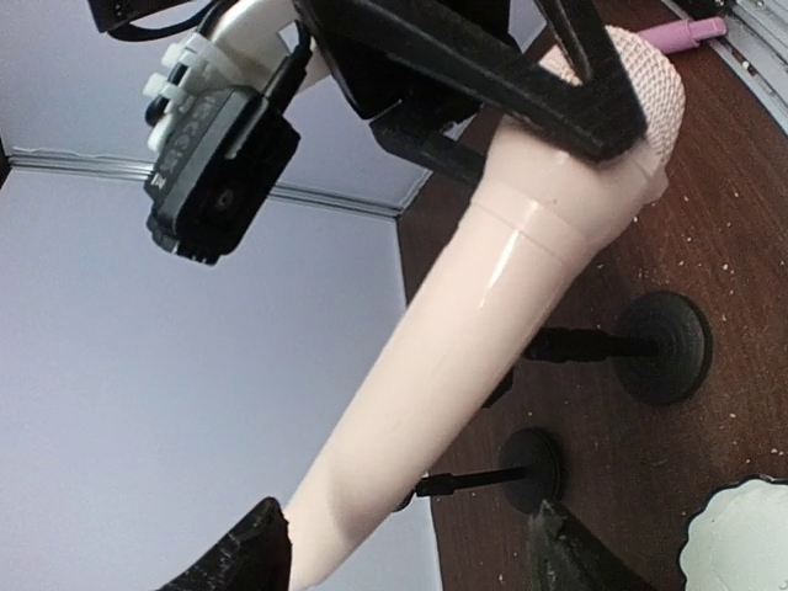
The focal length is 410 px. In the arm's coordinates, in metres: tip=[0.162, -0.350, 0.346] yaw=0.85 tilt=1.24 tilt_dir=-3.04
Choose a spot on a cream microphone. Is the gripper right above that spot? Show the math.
Cream microphone: at (546, 209)
Where the gripper would land: (783, 423)
Offset right in the picture: about 0.034 m (measured in the arm's xy plane; from this camera angle, the point appears left of the landing spot)
Offset up in the picture: about 0.071 m
Picture right, in the arm's axes = (cos(yaw), sin(yaw)) = (cos(0.85), sin(0.85)) = (0.660, 0.751)
Picture up, in the arm's axes = (-sin(yaw), cos(yaw)) = (-0.751, 0.660)
Move = offset right * picture right + offset up * picture up = 0.034 * (0.660, 0.751) + 0.071 * (-0.751, 0.660) = (-0.031, 0.072) m
Target = tip + move = (0.162, -0.350) + (-0.031, 0.072) = (0.131, -0.278) m
Length of the move = sqrt((-0.031)^2 + 0.072^2) = 0.078 m
Lined up (within 0.02 m)? 0.078 >= 0.02, so no
